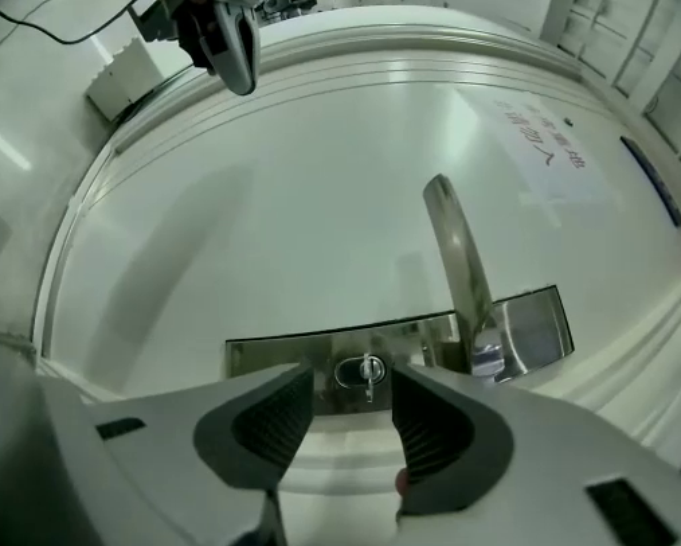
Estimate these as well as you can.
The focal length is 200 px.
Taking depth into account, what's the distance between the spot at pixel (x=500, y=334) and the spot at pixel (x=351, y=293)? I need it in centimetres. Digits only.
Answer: 13.9
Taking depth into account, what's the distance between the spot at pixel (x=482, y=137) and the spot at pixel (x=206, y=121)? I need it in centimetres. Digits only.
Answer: 57.9
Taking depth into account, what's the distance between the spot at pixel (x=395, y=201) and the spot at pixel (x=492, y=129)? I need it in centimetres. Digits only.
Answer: 23.0
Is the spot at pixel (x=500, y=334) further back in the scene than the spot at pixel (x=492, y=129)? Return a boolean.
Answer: False
